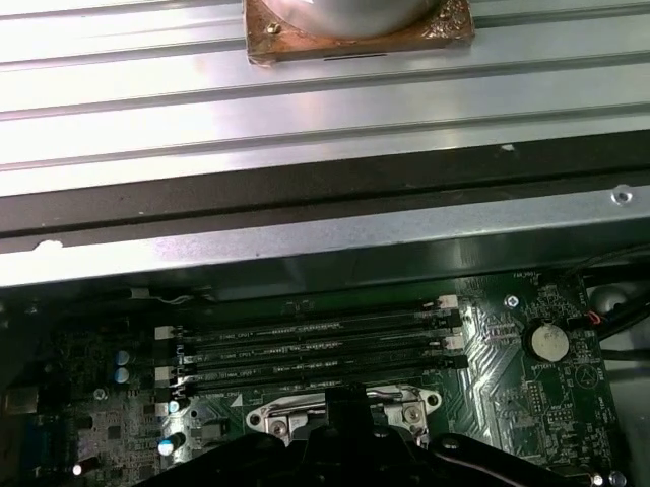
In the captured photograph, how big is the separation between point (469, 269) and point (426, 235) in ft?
0.48

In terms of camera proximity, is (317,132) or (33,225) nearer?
(33,225)

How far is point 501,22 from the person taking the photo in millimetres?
288

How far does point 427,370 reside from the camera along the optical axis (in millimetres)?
215

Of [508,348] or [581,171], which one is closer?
[581,171]

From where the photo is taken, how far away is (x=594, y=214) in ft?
0.26

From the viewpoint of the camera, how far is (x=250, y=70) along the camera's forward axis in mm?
282

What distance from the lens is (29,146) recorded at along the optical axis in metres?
0.27

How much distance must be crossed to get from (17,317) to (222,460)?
0.415ft

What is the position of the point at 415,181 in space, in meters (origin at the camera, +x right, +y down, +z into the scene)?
(0.018, -0.013, 0.080)

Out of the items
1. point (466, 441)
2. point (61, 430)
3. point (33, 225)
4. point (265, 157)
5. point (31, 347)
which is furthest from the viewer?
point (265, 157)

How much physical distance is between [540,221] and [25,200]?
0.10m

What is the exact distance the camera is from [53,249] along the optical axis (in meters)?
0.08

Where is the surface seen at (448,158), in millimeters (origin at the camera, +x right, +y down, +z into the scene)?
(25, -18, 81)

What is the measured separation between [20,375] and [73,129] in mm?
167

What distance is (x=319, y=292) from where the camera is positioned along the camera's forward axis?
0.723 feet

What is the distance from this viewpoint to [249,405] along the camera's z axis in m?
0.21

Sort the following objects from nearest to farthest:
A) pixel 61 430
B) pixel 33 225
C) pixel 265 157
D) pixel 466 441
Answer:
pixel 33 225, pixel 466 441, pixel 61 430, pixel 265 157

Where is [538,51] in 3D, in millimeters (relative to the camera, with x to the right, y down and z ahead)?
(154, -140, 284)

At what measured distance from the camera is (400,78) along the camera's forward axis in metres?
0.28

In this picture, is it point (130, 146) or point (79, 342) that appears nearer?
point (79, 342)

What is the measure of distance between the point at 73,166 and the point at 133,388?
15.6cm
